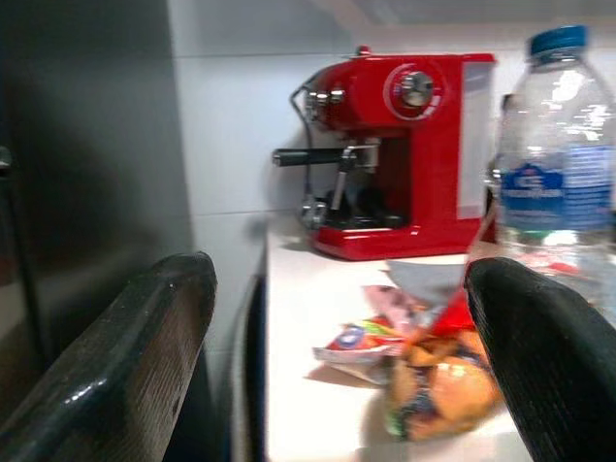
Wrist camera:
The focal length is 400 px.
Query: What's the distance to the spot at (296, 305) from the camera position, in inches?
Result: I'd estimate 16 in.
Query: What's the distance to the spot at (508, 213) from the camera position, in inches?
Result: I'd estimate 9 in.
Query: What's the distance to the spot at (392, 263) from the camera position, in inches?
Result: I'd estimate 20 in.
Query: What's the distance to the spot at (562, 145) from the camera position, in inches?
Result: I'd estimate 8 in.
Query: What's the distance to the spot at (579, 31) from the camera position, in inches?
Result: I'd estimate 8 in.
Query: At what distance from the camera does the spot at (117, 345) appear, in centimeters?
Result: Maybe 6 cm.
